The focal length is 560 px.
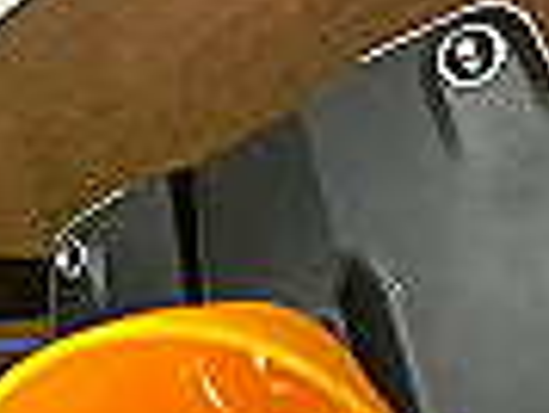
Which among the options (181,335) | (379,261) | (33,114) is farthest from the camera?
(33,114)

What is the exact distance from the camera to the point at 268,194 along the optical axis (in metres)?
0.64

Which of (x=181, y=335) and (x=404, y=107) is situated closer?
(x=181, y=335)

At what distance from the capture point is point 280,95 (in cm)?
76.0

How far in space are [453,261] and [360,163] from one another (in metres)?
0.13

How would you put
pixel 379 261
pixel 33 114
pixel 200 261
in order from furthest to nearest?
pixel 33 114, pixel 200 261, pixel 379 261

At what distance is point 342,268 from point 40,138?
0.81 metres

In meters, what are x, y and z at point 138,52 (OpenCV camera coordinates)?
(-0.225, -0.258, 0.938)

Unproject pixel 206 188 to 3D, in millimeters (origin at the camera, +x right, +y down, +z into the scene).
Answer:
(-84, -23, 703)

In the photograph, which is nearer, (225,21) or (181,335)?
(181,335)

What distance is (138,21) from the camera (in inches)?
37.19

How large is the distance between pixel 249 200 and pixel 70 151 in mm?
533

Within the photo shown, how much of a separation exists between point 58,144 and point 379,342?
812mm

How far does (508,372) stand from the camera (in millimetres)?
412

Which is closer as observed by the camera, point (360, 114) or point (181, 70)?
point (360, 114)

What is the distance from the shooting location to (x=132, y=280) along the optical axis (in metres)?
0.68

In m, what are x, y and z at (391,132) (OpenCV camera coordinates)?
(0.108, -0.068, 0.509)

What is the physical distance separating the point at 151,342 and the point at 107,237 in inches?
24.72

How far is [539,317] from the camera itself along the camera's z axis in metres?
0.41

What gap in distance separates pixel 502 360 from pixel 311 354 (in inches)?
14.06

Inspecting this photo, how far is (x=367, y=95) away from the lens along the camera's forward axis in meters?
0.53

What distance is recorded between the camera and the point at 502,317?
0.42 meters

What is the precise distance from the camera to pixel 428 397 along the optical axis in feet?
1.44
